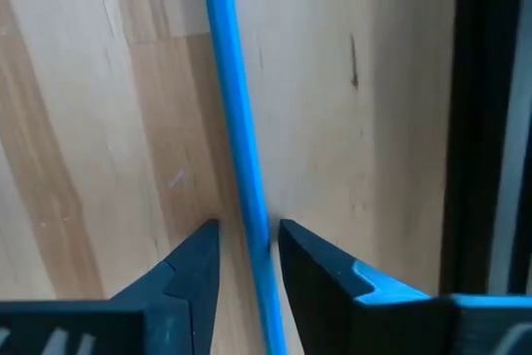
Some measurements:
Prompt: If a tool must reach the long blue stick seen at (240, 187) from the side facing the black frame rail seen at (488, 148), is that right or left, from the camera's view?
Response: right

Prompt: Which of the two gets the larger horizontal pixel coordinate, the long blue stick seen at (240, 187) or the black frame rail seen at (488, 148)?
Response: the black frame rail

